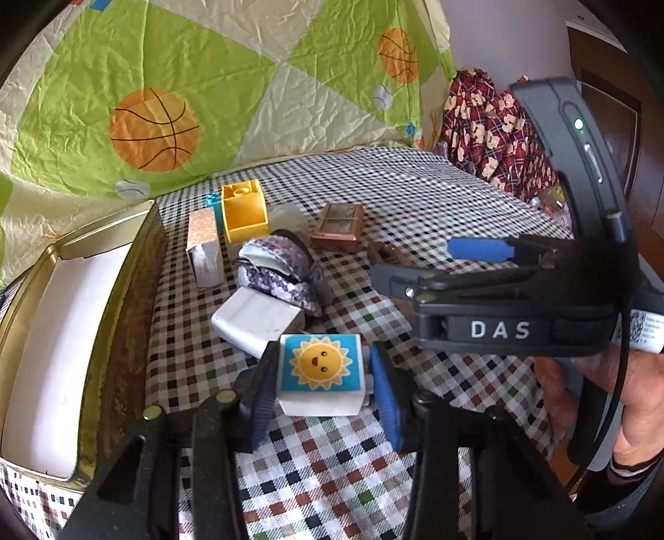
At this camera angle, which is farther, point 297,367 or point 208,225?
point 208,225

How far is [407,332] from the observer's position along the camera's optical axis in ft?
0.52

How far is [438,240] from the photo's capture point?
0.801ft

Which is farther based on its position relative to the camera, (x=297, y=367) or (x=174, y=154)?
(x=174, y=154)

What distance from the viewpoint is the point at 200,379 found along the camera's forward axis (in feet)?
0.43

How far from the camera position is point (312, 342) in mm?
113

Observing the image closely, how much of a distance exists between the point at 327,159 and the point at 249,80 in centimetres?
21.8

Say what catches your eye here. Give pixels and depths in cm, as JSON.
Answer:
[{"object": "open tin", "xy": [120, 291], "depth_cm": 12.5}, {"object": "sun block", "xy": [318, 374], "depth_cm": 10.3}]

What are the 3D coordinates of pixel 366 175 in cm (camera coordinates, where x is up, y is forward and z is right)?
(18.2, 39.7, 7.1)

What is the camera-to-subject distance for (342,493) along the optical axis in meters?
0.09

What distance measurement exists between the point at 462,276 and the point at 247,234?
143 millimetres

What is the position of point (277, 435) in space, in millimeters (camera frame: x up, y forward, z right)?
(-76, 110, -24)

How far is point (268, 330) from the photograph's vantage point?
13.7 cm

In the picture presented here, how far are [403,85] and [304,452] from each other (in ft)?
2.26

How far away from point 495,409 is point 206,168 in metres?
0.48

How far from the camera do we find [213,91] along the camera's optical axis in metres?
0.30

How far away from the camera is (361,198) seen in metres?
0.32

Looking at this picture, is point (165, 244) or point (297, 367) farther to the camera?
point (165, 244)
